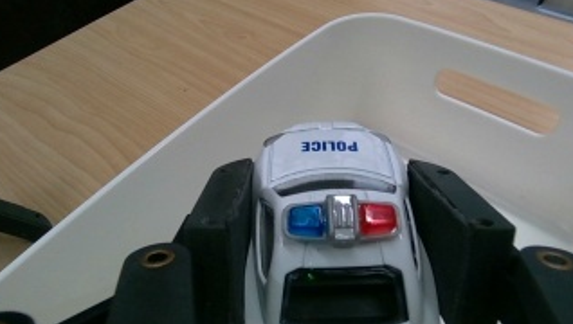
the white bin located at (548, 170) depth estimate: 0.221 m.
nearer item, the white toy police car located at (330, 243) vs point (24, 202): The white toy police car located at (330, 243).
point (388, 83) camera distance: 0.261 m.
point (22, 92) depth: 0.362 m.
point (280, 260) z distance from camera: 0.080 m.
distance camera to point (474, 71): 0.221 m.
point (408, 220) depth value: 0.087 m.
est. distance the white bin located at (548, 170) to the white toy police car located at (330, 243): 0.200 m.
